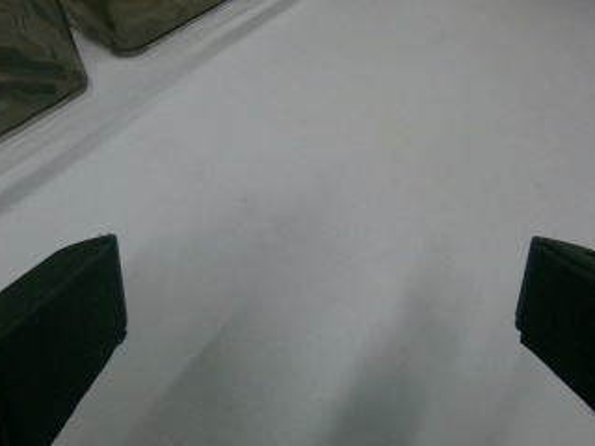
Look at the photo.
Could you check if point [313, 116] is closer to the camera than 37 cm? (yes/no) -> yes
Is it more than 7.3 cm from the camera to point [380, 406]? (yes/no) -> yes
Using depth, how far is point [434, 352] from point [101, 210] (centimeters)? -> 12.4
Point [582, 80] closer than point [212, 149]? (yes/no) -> no
depth check: point [315, 149] vs point [101, 210], which is farther -> point [315, 149]
Point [434, 352] — depth (centimeters)? -> 12.6
how far away is point [212, 149] from point [380, 406]
Give it in centimeters. -> 11.4
